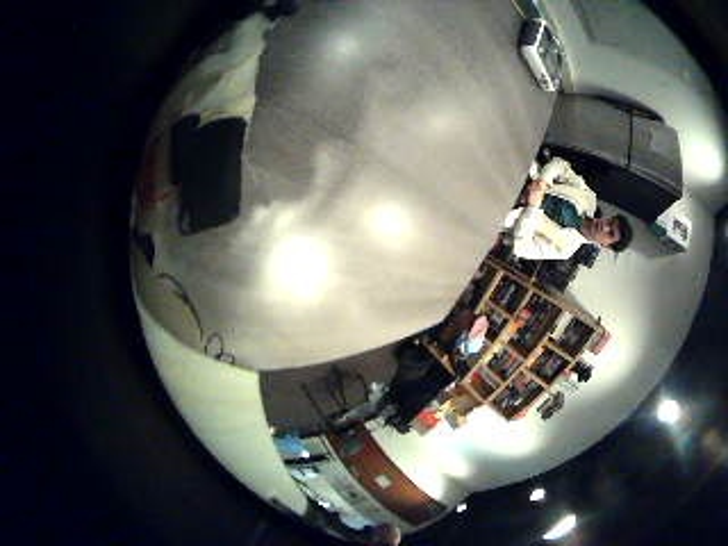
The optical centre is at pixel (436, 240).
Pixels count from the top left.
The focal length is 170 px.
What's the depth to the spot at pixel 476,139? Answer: About 9.8 in from the camera.
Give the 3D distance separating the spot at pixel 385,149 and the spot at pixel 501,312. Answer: Best guess: 73.9 in.
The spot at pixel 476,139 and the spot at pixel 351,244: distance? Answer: About 9.6 in.
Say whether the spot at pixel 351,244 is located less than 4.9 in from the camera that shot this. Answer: No
